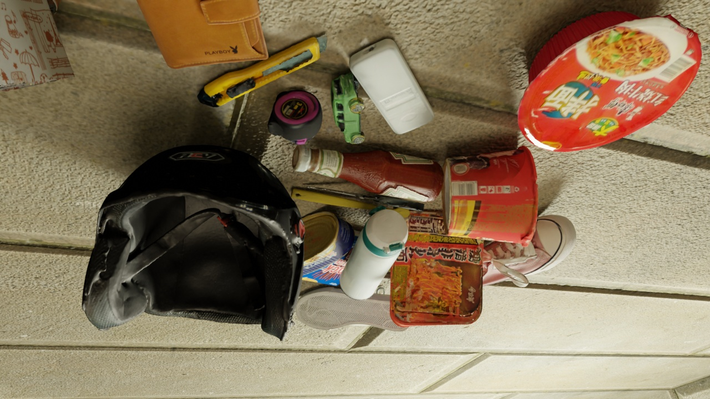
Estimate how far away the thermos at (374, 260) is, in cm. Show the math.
Opposite edges: (397, 212), (350, 297)
True size parallel to the image plane ≈ 15.0 cm
Size in the image = √((397 - 350)² + (297 - 212)²) = 97 px
Focal length ≈ 510 px
Depth = focal length · true size / size in the image = 510 · 15.0 / 97 = 78.9 cm
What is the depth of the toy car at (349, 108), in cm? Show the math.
Opposite edges: (342, 74), (354, 144)
True size parallel to the image plane ≈ 8.2 cm
Size in the image = √((354 - 342)² + (144 - 74)²) = 71 px
Depth = focal length · true size / size in the image = 510 · 8.2 / 71 = 58.9 cm
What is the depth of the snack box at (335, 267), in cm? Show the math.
Opposite edges: (303, 276), (354, 244)
True size parallel to the image plane ≈ 10.6 cm
Size in the image = √((354 - 303)² + (276 - 244)²) = 60 px
Depth = focal length · true size / size in the image = 510 · 10.6 / 60 = 90.1 cm
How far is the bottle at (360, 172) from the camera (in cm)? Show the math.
Opposite edges: (292, 155), (442, 186)
True size parallel to the image plane ≈ 20.2 cm
Size in the image = √((442 - 292)² + (186 - 155)²) = 153 px
Depth = focal length · true size / size in the image = 510 · 20.2 / 153 = 67.3 cm
